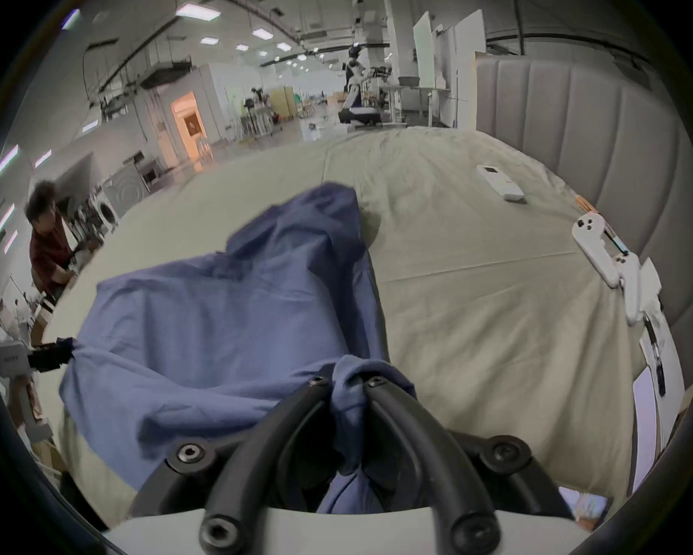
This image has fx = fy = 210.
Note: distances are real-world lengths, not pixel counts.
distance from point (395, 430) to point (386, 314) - 12.3 cm
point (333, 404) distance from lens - 8.1 cm
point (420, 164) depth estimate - 39.9 cm
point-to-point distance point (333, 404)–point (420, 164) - 46.5 cm
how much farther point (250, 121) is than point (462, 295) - 428.5 cm
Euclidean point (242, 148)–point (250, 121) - 170.5 cm
